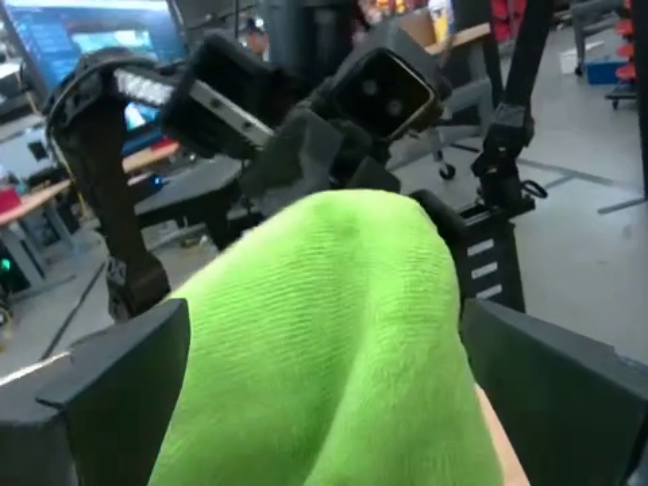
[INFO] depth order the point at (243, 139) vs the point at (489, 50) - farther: the point at (489, 50)
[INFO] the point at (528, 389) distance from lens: 0.09 m
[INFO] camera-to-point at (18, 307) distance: 4.15 m
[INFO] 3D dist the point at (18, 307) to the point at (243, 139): 5.00 m
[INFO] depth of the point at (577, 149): 3.40 m
